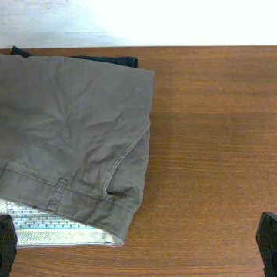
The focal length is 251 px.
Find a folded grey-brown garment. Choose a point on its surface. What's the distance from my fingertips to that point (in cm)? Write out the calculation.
Where the fingertips would meet: at (136, 227), depth ≈ 9.5 cm
Folded grey-brown garment: at (52, 122), depth ≈ 35.1 cm
Ahead = object depth - fingertip depth = 35.1 - 9.5 = 25.6 cm
Right of the fingertips ≈ -12.0 cm
Down from the fingertips ≈ -5.7 cm
Straight-line distance = √(ahead² + right² + down²) = √(25.6² + (-12.0)² + (-5.7)²) = 28.8 cm
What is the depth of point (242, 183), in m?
0.393
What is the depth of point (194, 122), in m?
0.435
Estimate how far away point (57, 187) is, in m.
0.336
